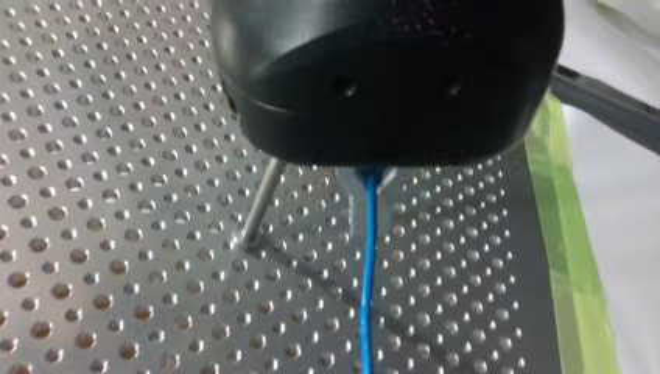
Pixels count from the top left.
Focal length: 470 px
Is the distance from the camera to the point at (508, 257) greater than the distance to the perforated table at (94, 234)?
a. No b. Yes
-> b
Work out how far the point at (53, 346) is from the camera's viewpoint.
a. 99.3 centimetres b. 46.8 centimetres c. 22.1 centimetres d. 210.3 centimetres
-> c
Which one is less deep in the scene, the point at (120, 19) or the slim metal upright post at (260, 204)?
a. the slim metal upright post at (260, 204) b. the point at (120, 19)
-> a
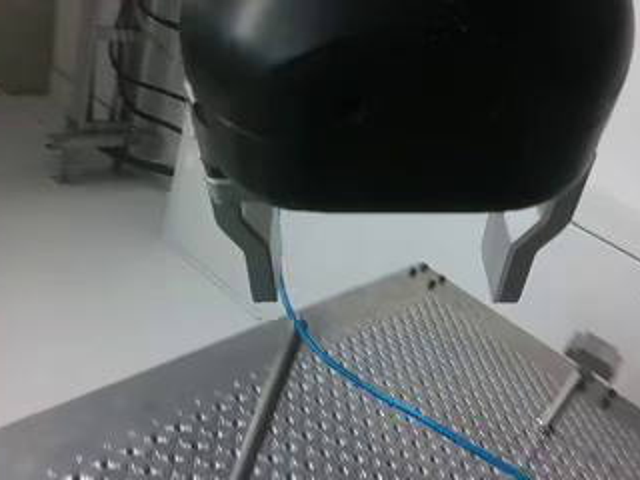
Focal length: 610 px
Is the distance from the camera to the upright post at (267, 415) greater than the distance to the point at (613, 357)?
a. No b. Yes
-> a
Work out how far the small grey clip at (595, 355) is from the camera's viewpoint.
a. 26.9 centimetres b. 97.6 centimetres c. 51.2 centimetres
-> c
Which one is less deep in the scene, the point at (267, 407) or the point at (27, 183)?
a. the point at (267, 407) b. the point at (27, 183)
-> a
